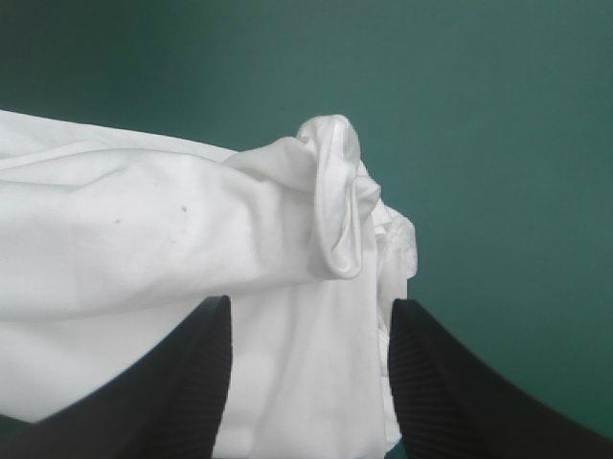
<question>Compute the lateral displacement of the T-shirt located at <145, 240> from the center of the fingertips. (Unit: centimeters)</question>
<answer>left by 6.4 cm</answer>
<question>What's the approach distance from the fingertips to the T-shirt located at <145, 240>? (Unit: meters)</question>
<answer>about 0.064 m</answer>
